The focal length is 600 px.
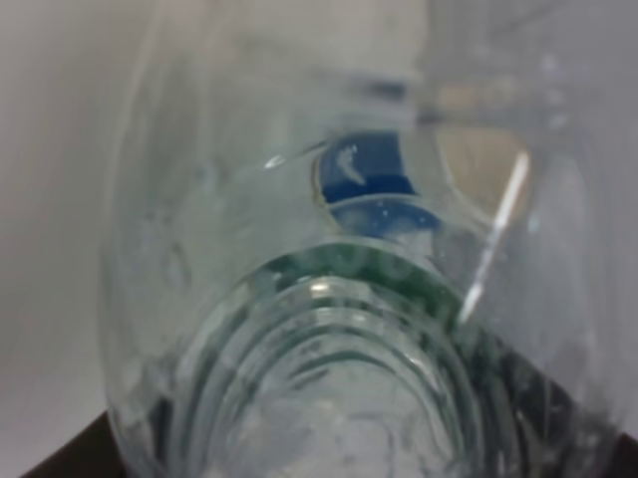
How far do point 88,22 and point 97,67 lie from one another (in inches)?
0.74

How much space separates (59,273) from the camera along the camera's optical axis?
22.4 cm

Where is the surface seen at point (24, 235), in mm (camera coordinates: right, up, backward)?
(-105, 3, -218)

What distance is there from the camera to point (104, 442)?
0.346ft

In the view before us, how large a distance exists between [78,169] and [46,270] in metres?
0.04

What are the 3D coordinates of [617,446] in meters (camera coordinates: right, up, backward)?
(0.049, -0.033, -0.098)

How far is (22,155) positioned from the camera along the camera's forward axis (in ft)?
0.73

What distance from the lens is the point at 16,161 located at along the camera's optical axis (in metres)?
0.22

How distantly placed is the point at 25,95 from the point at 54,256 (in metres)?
0.06

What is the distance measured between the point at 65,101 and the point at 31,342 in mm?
95

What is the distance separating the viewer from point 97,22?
0.26m

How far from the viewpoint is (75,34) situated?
9.78 inches

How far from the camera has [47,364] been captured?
0.703 feet

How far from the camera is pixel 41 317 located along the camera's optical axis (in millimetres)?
216
